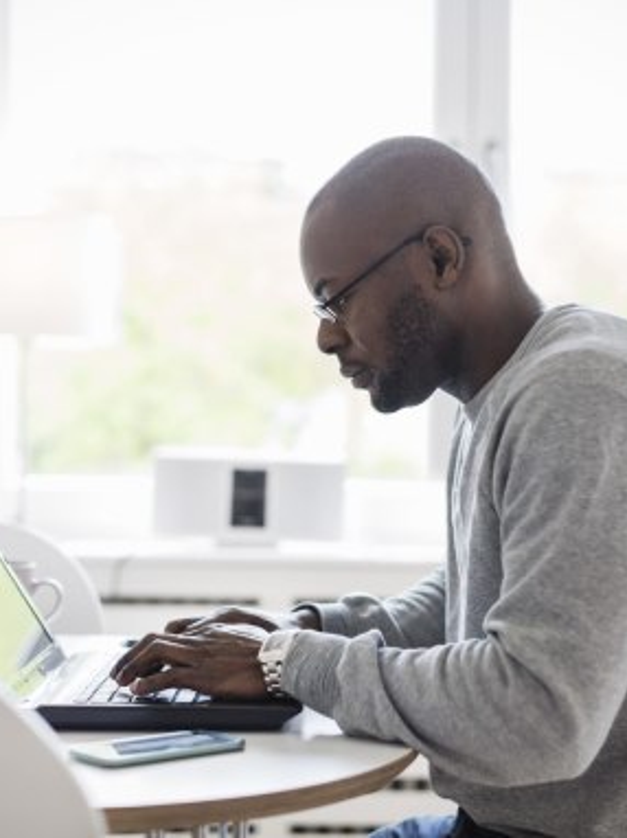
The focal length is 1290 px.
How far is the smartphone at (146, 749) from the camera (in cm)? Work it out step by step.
Edges: (74, 759), (244, 738)
Actual size across the view ≈ 16.0 cm
Size in the image = sqrt((244 - 74)^2 + (759 - 738)^2) = 171 px
Distance = focal length * actual size / size in the image = 1290 * 16.0 / 171 = 120.7 cm
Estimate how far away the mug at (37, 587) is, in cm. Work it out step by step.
Edges: (13, 558), (53, 621)
Actual size across the view ≈ 11.2 cm
Size in the image = sqrt((53 - 13)^2 + (621 - 558)^2) = 75 px
Distance = focal length * actual size / size in the image = 1290 * 11.2 / 75 = 192.6 cm
